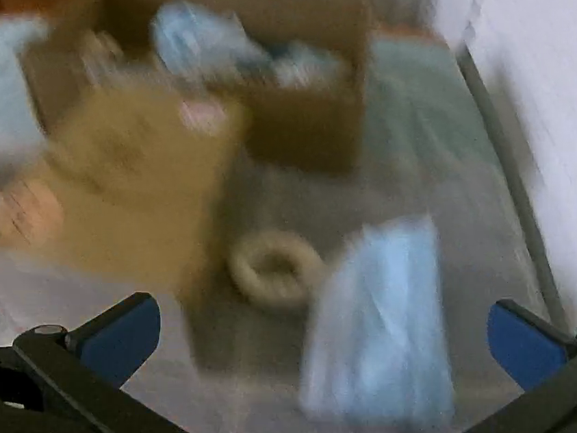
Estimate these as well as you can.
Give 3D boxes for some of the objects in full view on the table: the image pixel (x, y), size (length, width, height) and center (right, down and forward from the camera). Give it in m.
- light blue plastic packet: [376, 351], [0.087, 0.059, 0.042], [0.034, 0.048, 0.214] m

